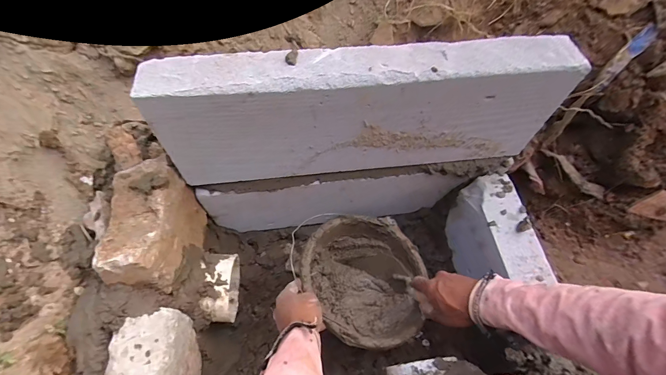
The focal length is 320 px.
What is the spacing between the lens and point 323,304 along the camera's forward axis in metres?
0.582

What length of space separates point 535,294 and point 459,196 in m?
0.301

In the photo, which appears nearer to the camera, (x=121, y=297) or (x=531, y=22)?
(x=121, y=297)

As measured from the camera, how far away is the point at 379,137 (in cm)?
50.3

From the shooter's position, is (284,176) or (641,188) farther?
(641,188)

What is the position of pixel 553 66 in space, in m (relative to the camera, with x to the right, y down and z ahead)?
(0.301, -0.165, 0.437)

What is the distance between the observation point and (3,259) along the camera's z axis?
473 mm

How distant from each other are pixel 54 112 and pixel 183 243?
0.301m

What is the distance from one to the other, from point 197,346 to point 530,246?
58.5 centimetres

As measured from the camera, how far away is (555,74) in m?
0.447

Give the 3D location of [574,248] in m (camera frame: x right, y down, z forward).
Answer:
(0.523, 0.132, 0.692)

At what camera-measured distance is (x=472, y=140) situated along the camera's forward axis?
550 mm

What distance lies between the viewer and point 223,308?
0.532 meters

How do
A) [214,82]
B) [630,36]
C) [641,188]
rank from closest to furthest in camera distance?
[214,82] < [630,36] < [641,188]

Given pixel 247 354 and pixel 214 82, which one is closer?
pixel 214 82

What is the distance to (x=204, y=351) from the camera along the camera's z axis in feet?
1.838

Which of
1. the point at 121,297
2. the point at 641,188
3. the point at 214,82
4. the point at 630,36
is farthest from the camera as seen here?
the point at 641,188

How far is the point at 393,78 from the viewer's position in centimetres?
41.7

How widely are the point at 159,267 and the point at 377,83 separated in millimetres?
388

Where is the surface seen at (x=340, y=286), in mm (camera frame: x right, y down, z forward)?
(14, 193, 623)

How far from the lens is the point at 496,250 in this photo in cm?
54.0

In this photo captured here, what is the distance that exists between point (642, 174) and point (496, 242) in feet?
1.160

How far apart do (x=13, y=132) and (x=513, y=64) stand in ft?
2.448
